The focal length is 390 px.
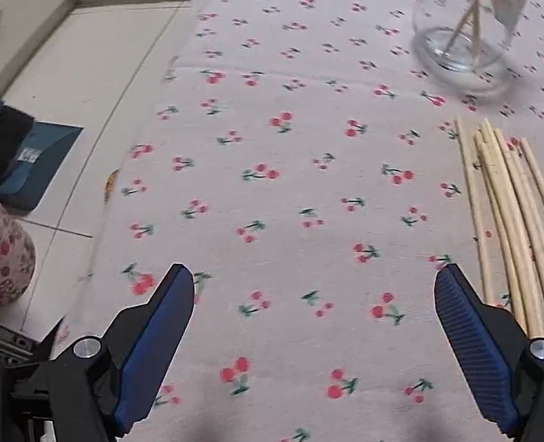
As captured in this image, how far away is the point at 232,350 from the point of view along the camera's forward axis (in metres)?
0.18

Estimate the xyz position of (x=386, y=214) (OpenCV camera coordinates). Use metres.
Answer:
(0.063, -0.003, 0.208)

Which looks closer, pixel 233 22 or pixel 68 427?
pixel 68 427

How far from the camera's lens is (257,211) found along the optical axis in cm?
21.3

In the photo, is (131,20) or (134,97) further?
(131,20)

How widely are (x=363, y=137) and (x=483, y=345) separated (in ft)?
0.59

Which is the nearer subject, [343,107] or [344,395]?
[344,395]

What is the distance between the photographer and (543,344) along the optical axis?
0.07 meters

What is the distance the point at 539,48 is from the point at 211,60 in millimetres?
306

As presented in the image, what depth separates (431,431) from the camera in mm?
149

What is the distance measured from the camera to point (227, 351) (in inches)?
6.93

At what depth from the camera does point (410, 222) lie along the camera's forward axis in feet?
0.67

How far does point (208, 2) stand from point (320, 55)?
135mm

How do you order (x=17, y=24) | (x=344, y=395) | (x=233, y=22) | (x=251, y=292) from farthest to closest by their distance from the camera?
(x=17, y=24) > (x=233, y=22) > (x=251, y=292) > (x=344, y=395)

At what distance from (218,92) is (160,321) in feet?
0.66

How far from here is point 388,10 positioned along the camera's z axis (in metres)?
0.31

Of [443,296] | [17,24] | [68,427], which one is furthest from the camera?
[17,24]

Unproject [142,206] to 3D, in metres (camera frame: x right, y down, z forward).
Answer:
(-0.075, -0.007, 0.216)

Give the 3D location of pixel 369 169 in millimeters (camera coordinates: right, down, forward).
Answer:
(58, -30, 224)

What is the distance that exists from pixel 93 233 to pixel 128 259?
591 millimetres

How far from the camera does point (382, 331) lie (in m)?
0.18

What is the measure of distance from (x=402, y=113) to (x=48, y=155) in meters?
0.80

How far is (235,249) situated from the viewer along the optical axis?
0.20m
